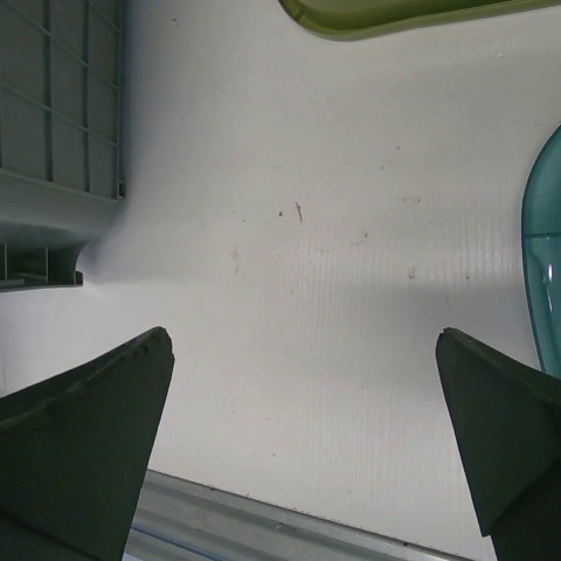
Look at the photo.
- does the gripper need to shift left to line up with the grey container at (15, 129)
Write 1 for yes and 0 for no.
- 1
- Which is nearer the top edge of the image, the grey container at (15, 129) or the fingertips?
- the grey container at (15, 129)
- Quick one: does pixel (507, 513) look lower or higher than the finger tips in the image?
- lower
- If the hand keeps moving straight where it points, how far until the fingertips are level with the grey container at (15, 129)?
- 7.8 inches
